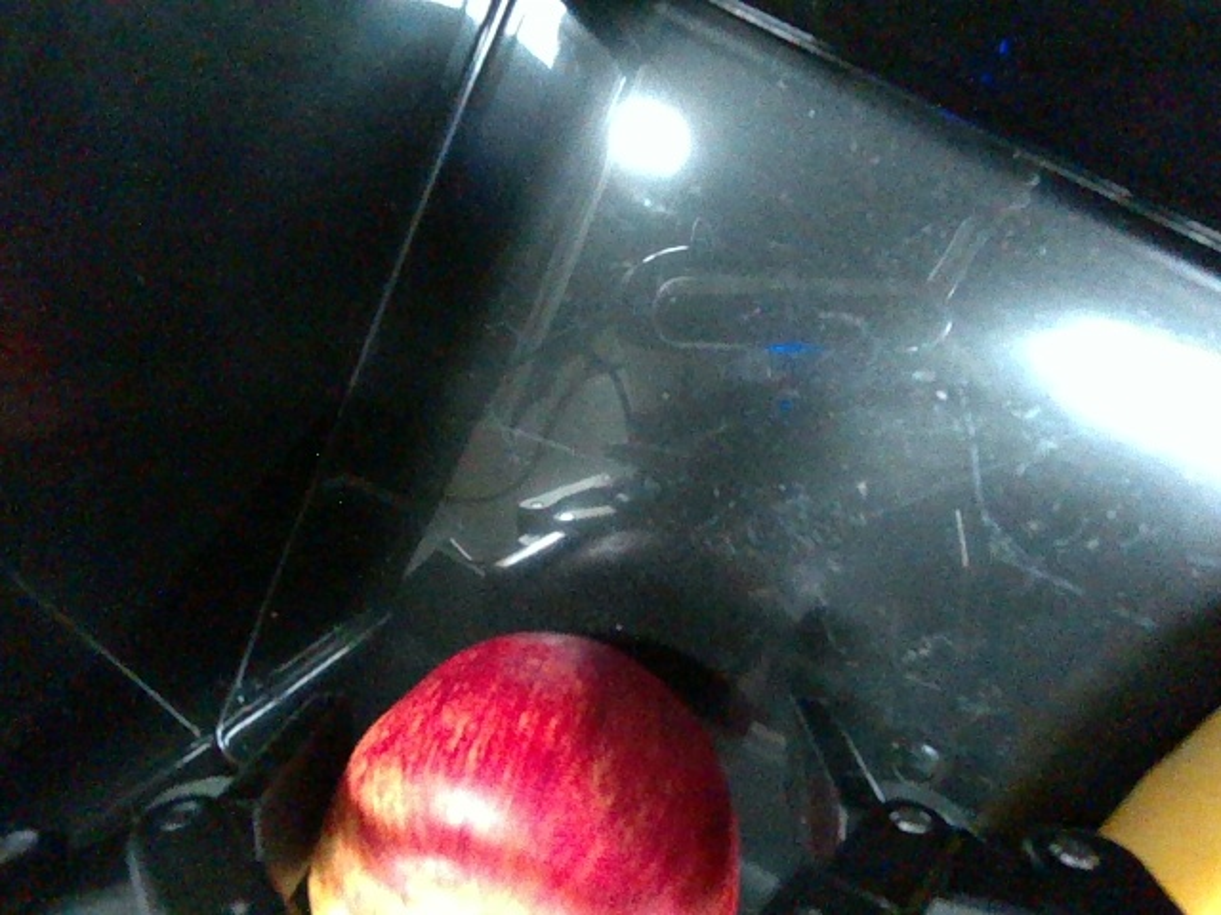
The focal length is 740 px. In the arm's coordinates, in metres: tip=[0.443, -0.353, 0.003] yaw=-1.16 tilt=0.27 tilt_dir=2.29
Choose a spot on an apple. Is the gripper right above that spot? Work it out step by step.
Apple: pixel (540, 780)
Going straight down, the gripper lands at: (582, 724)
Offset right in the picture: about 0.010 m (as if seen from straight overhead; perspective puts the point's pixel left of the landing spot)
Offset up in the picture: about 0.020 m (as if seen from straight overhead; perspective puts the point's pixel below the landing spot)
Picture right, in the arm's axes = (cos(yaw), sin(yaw)) = (cos(-1.16), sin(-1.16)) = (0.399, -0.917)
Picture up, in the arm's axes = (-sin(yaw), cos(yaw)) = (0.917, 0.399)
Move = offset right * picture right + offset up * picture up = 0.010 * (0.399, -0.917) + 0.020 * (0.917, 0.399) = (0.022, -0.001) m
Goal = tip + move = (0.443, -0.353) + (0.022, -0.001) = (0.465, -0.354) m
Length of the move = sqrt(0.022^2 + (-0.001)^2) = 0.022 m
Lined up (within 0.02 m)? 0.022 >= 0.02, so no
